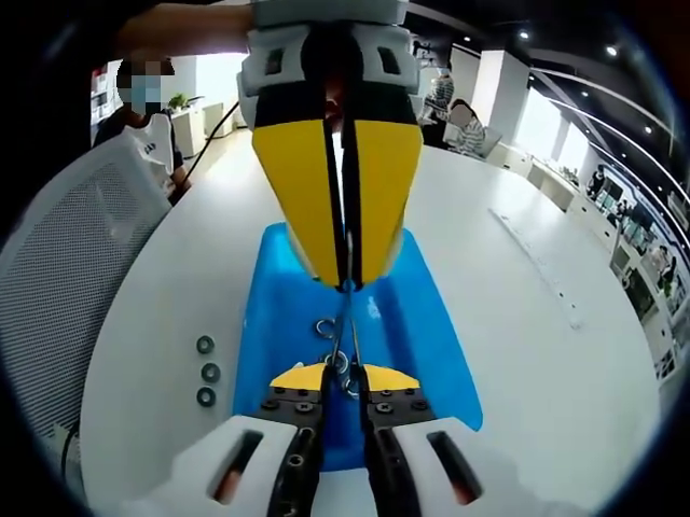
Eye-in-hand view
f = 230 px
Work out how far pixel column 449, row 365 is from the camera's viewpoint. 11.7cm.
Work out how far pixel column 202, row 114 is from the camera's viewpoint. 237.6cm.
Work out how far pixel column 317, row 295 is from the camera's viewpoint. 19.3cm.
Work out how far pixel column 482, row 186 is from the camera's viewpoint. 49.5cm.
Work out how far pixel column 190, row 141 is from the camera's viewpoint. 223.6cm.
